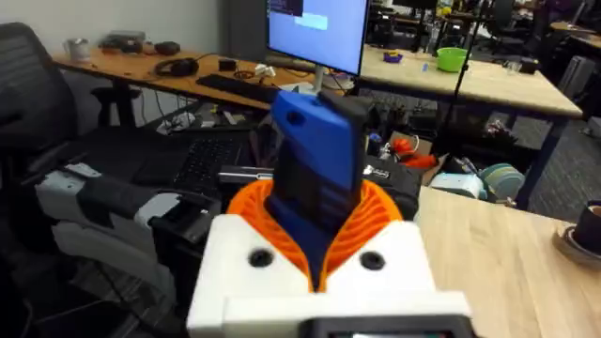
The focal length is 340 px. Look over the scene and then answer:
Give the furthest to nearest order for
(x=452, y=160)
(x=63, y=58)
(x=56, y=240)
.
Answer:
(x=63, y=58) > (x=452, y=160) > (x=56, y=240)

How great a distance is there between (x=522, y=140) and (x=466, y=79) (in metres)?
1.350

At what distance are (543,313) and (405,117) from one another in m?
2.607

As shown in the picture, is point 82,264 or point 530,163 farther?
point 530,163

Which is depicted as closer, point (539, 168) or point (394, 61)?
point (539, 168)

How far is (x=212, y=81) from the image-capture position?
1.701 metres

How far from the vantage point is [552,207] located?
2.337 meters

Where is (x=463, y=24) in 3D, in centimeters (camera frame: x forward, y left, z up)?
(344.7, -159.3, 139.7)

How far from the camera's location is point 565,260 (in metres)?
0.671

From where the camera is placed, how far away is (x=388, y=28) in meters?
2.984

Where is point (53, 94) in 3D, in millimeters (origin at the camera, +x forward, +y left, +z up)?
(1636, 1194, 332)

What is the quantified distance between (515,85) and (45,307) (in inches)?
110.63

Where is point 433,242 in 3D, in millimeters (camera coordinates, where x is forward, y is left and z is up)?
(682, -255, -157)

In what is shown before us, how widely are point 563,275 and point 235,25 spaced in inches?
126.72

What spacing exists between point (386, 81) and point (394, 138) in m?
1.106

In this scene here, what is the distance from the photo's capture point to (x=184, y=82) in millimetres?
1686

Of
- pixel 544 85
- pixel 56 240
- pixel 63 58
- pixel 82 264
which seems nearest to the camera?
pixel 56 240

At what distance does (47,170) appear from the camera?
0.437m

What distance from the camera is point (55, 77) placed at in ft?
5.440

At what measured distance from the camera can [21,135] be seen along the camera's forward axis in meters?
1.261

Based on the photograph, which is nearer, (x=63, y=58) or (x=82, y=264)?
(x=82, y=264)

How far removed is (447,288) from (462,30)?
11.552 feet

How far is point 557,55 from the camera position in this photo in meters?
4.974
